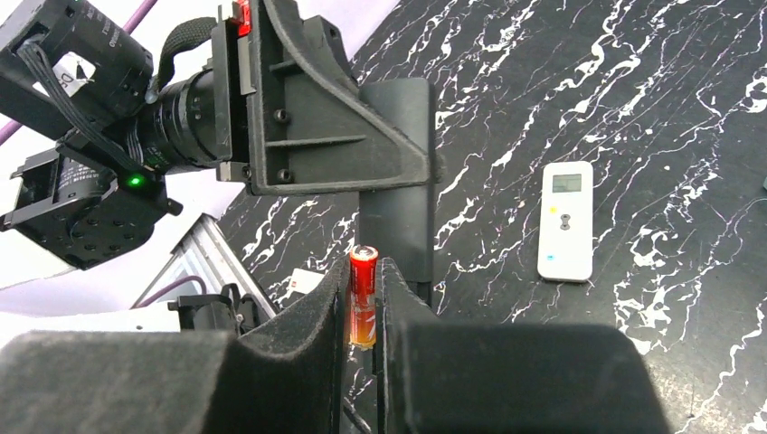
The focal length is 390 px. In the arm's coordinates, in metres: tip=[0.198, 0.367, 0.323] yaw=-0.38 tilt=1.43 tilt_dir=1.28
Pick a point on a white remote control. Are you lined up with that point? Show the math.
White remote control: at (565, 244)
Where the gripper would land if it went straight down: (522, 376)
Offset right in the picture: about 0.068 m
Offset up in the picture: about 0.116 m
Picture right, in the arm's axes = (cos(yaw), sin(yaw)) = (cos(-0.38), sin(-0.38)) = (0.929, -0.371)
Picture up, in the arm's axes = (-sin(yaw), cos(yaw)) = (0.371, 0.929)
Move = offset right * picture right + offset up * picture up = 0.068 * (0.929, -0.371) + 0.116 * (0.371, 0.929) = (0.106, 0.083) m
Goal = tip + move = (0.198, 0.367) + (0.106, 0.083) = (0.304, 0.450) m
Distance to move = sqrt(0.106^2 + 0.083^2) = 0.135 m
Lined up (within 0.02 m)? 0.135 >= 0.02, so no
